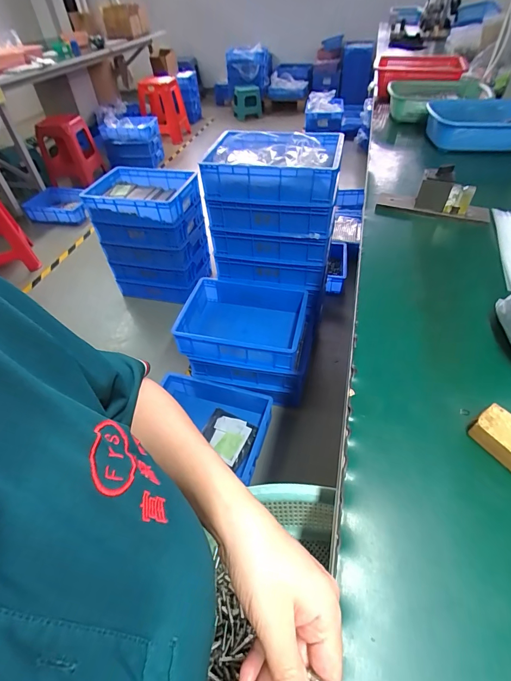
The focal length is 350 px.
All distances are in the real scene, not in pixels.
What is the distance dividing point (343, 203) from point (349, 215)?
38.2 centimetres

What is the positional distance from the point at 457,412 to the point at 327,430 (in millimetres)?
732

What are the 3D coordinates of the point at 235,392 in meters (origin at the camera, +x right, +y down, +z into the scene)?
(-0.069, 0.183, 1.209)

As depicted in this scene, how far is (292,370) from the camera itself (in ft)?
3.601

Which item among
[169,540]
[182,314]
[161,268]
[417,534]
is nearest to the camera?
[169,540]

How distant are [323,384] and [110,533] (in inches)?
47.80

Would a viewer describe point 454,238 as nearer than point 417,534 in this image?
No

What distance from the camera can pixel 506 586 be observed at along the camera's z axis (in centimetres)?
28.2

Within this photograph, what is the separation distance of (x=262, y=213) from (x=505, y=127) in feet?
2.110

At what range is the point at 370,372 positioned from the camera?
43.3 centimetres

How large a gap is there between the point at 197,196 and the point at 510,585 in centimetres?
156.9

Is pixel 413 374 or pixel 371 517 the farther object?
pixel 413 374

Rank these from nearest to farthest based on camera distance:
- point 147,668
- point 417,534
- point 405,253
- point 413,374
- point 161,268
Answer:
point 147,668
point 417,534
point 413,374
point 405,253
point 161,268

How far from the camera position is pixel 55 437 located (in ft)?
0.593

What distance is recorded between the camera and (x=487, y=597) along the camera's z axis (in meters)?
0.278

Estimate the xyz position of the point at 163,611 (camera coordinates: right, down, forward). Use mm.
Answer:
(-46, 136, 174)

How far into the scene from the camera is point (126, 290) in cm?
164.9

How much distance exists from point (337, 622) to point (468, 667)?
0.128m

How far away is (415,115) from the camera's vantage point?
997 mm

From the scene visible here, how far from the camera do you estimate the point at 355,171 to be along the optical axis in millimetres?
2189

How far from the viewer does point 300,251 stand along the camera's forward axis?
1.126m

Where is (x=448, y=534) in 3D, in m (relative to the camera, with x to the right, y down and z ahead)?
(0.172, 0.173, 0.309)

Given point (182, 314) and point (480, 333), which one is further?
point (182, 314)
